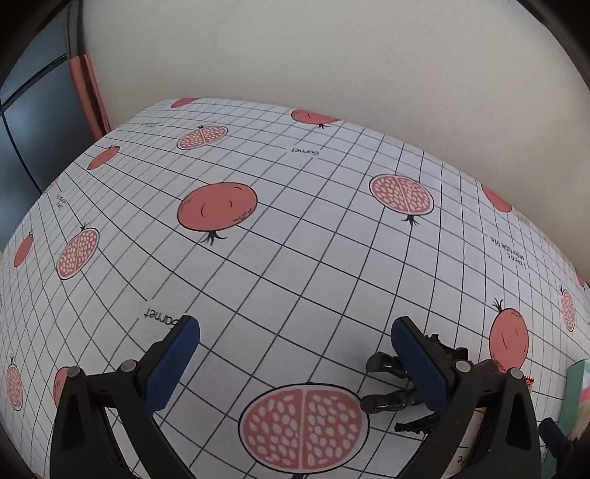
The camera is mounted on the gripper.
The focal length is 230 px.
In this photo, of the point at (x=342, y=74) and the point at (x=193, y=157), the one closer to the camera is the point at (x=193, y=157).
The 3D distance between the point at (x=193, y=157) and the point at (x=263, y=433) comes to 27.2cm.
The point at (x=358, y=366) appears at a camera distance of 11.8cm.
